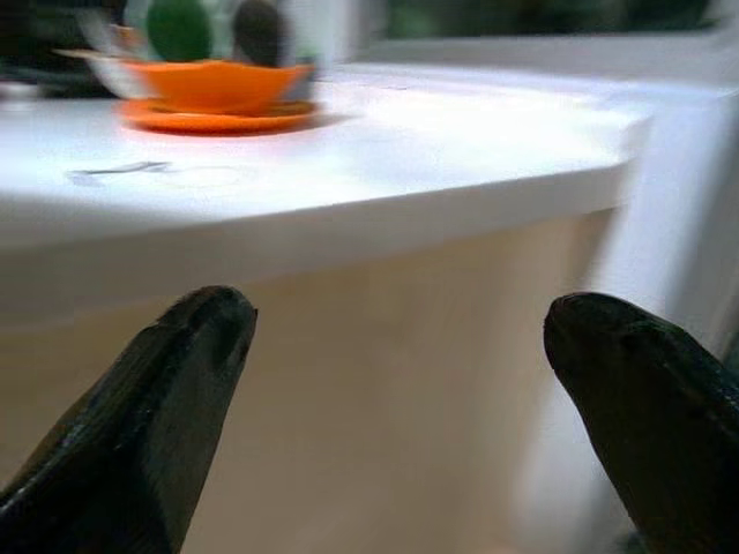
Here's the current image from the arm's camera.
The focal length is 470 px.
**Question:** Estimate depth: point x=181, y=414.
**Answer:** 6.9 cm.

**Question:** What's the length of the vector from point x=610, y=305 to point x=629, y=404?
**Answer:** 1.9 cm.

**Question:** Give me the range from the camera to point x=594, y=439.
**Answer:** 9.0 cm.

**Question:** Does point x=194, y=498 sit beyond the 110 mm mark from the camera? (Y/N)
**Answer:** N.

